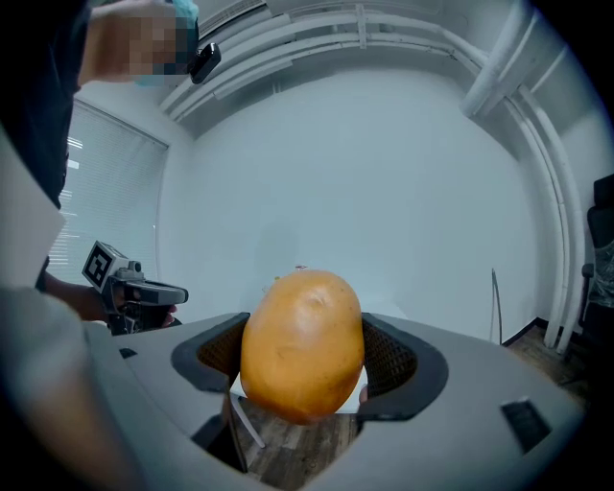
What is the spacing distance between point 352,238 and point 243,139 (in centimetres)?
124.7

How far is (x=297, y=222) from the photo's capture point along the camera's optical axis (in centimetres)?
89.9

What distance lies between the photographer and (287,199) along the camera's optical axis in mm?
925

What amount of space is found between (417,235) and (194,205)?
1.805 meters

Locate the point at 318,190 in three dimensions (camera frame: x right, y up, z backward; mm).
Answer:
(72, 332, -880)

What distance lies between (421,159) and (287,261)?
1.108m

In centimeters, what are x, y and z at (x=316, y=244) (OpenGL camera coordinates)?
(5.7, -0.7, -86.7)

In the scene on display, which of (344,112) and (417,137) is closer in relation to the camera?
(417,137)

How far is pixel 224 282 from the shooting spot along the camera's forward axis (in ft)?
3.242

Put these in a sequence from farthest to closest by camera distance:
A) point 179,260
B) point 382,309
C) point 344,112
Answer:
1. point 179,260
2. point 344,112
3. point 382,309

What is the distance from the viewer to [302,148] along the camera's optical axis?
0.923m

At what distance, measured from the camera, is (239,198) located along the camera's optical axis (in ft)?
3.351

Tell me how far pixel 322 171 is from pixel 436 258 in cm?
89.1

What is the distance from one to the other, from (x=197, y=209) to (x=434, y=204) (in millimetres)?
1851

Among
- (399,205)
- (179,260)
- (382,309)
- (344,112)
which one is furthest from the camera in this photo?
(179,260)

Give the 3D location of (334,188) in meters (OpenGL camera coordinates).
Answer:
(0.171, 0.339, -0.857)

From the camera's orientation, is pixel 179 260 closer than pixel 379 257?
No

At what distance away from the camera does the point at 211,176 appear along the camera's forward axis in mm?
1127

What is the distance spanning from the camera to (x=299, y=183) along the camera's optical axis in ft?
2.990

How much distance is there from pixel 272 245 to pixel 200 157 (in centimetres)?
131.8

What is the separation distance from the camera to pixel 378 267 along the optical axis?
2.545ft

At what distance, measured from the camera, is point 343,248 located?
82.9 centimetres

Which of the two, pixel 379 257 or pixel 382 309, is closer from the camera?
pixel 382 309
